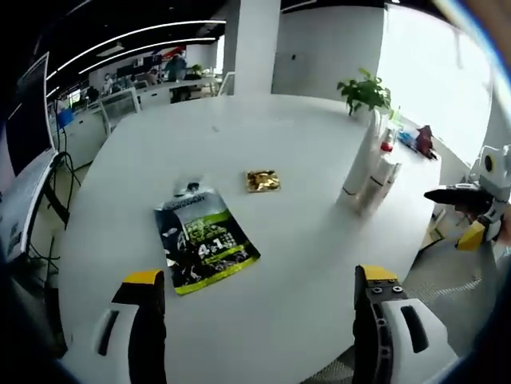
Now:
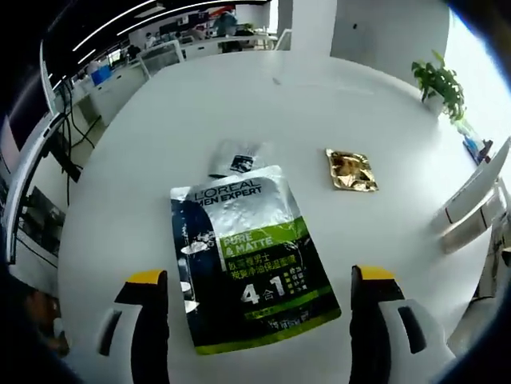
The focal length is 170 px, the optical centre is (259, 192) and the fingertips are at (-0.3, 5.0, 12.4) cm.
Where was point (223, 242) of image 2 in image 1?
[186, 225]
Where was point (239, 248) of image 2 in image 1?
[194, 227]
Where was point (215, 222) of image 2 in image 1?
[180, 217]
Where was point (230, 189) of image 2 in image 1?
[187, 200]
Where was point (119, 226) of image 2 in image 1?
[116, 232]
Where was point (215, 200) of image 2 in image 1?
[179, 207]
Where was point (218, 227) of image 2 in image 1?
[182, 219]
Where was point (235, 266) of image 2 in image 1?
[194, 236]
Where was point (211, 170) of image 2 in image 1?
[175, 192]
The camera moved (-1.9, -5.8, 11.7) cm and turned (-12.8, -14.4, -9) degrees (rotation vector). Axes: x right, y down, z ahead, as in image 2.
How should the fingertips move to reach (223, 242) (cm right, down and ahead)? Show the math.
Match in image 1: (186, 225)
Lens distortion: small
Corrected for the turn = (186, 225) rotated by (12.8, 14.4, 9) degrees = (232, 178)
Shift in y = 178 − 242 = -64 px
Pixels from centre = 178 − 192 = -14 px
Depth = (focal length × move down − pixels from centre × move ahead) / shift = (170 × (-5.8) − (-14) × 11.7) / (-64) = (-986 − (-163.8)) / (-64) = -822.2 / (-64) = 12.8 cm
Right of the camera ≈ -2.8 cm
Down from the camera ≈ 4.0 cm
From the fingertips = (right, down, depth) − fingertips = (-2.8, 4.0, 12.8) − (-0.3, 5.0, 12.4) = (-2.5, -1.0, 0.4) cm
Between the fingers? maybe
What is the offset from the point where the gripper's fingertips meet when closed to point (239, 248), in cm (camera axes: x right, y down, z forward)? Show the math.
Match in image 1: (194, 227)
Lens distortion: small
Corrected for the turn = (194, 227) rotated by (12.8, 14.4, 9) degrees = (239, 181)
Shift in y = 181 − 248 = -67 px
Pixels from centre = 181 − 192 = -11 px
Depth = (focal length × move down − pixels from centre × move ahead) / shift = (170 × (-5.8) − (-11) × 11.7) / (-67) = (-986 − (-128.7)) / (-67) = -857.3 / (-67) = 12.8 cm
Right of the camera ≈ -1.6 cm
Down from the camera ≈ 4.4 cm
From the fingertips = (right, down, depth) − fingertips = (-1.6, 4.4, 12.8) − (-0.3, 5.0, 12.4) = (-1.3, -0.6, 0.4) cm
Between the fingers? yes
